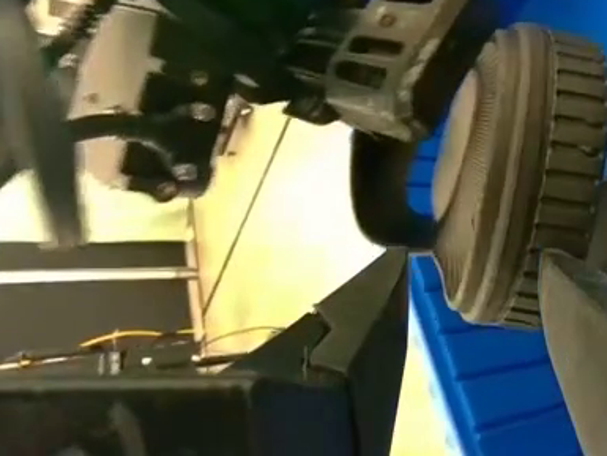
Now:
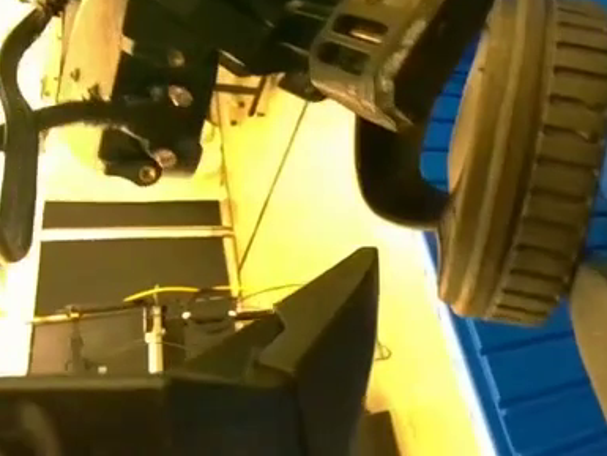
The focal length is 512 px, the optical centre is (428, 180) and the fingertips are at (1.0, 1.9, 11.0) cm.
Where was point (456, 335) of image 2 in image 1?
[431, 361]
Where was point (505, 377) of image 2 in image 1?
[479, 404]
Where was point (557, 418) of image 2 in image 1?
[528, 443]
